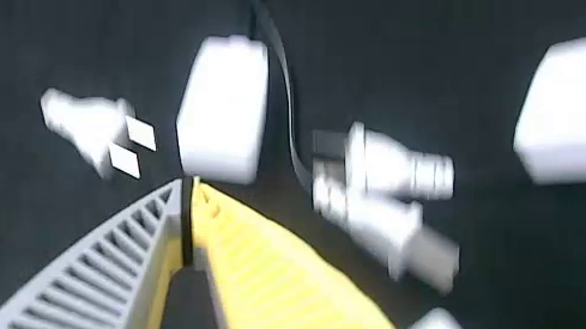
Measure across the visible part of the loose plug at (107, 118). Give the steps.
Real size ~ 2.8 cm
Edges: (78, 150), (124, 100)
Apparent size = sqrt((124 - 78)**2 + (150 - 100)**2) = 68 px
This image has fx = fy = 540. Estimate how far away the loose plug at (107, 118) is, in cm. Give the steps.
Depth = focal length * real size / apparent size = 540 * 2.8 / 68 = 22.2 cm
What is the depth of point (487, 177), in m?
0.204
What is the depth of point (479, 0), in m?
0.244
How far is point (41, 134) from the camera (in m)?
0.226
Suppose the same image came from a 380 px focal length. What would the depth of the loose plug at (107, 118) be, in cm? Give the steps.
Depth = focal length * real size / apparent size = 380 * 2.8 / 68 = 15.6 cm
